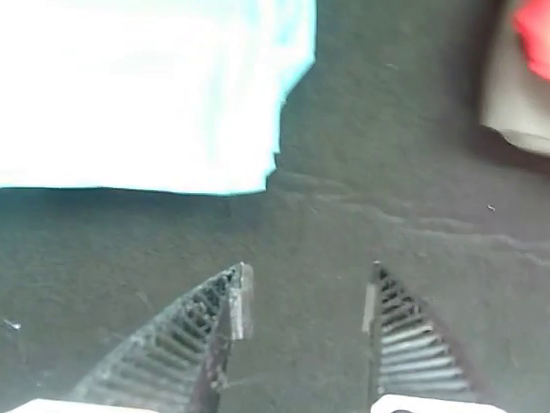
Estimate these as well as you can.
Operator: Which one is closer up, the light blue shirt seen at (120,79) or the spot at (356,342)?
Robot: The light blue shirt seen at (120,79) is closer to the camera.
